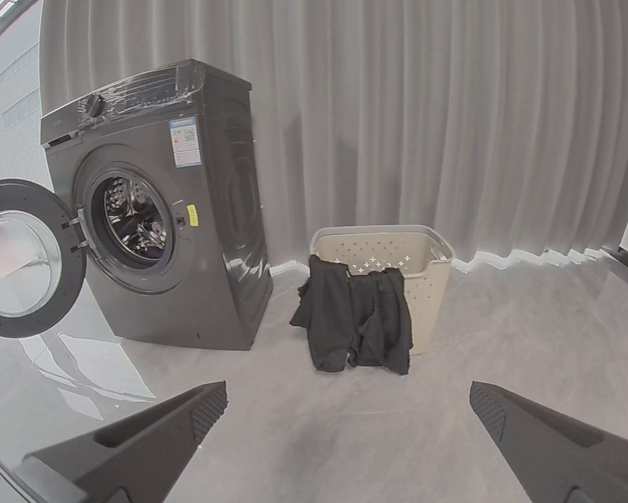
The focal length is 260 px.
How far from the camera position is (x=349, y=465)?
0.491 meters

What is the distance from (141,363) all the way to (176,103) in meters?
0.827

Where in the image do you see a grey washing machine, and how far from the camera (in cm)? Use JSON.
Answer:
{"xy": [199, 268], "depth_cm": 69.3}

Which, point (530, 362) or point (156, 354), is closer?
point (530, 362)

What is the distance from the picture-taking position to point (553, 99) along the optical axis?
32.45 inches

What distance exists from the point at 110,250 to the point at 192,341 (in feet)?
1.315

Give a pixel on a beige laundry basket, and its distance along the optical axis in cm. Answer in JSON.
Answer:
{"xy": [406, 254], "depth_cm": 84.9}

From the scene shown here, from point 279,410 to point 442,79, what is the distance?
1.305 metres

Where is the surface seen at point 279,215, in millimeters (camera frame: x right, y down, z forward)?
(-163, -170, 1221)

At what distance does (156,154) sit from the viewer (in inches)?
22.10

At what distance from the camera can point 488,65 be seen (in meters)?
0.808

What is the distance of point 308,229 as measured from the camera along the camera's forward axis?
3.955 feet

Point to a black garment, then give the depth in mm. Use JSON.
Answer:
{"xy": [351, 315], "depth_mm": 628}

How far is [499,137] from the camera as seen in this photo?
3.089ft

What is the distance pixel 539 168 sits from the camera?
3.236 feet

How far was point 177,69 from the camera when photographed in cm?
47.2

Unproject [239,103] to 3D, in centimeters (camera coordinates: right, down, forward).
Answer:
(-23.7, -45.2, 73.6)

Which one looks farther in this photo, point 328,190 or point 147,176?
point 328,190

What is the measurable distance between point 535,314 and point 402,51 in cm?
118.9

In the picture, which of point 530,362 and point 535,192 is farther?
point 535,192
